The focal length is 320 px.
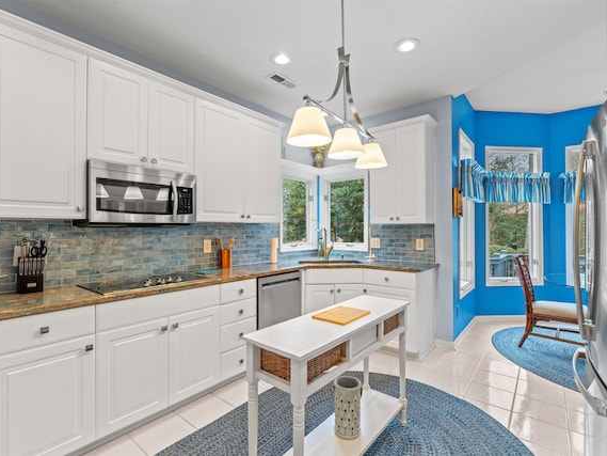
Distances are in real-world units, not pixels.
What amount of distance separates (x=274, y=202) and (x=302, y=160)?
3.76 feet

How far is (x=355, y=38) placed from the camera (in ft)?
8.46

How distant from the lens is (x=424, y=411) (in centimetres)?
241

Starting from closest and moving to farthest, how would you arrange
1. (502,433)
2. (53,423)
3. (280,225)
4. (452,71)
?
(53,423) < (502,433) < (452,71) < (280,225)

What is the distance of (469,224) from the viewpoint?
4611 millimetres

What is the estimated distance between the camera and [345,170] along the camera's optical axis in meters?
4.47

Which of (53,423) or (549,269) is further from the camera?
(549,269)

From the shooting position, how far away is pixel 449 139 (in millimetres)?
3628

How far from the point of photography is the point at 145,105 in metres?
2.48

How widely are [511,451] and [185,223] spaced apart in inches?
110

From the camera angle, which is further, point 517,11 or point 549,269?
point 549,269

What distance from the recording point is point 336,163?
4703mm

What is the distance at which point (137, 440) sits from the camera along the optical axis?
207 centimetres

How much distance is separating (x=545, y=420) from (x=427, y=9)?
3.03 metres

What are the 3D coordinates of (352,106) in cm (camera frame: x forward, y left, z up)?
(187, -28, 71)

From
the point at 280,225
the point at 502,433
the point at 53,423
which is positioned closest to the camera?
the point at 53,423

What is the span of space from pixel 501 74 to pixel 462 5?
1369 mm

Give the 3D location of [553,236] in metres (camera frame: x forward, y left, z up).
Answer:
(4.66, -3.59, -0.12)

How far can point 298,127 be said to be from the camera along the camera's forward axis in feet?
5.68

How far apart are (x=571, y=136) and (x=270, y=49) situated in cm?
449

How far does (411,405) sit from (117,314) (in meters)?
2.22

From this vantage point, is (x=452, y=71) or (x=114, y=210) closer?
(x=114, y=210)

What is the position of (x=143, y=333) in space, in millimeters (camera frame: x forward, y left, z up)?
(2153, 1079, -711)
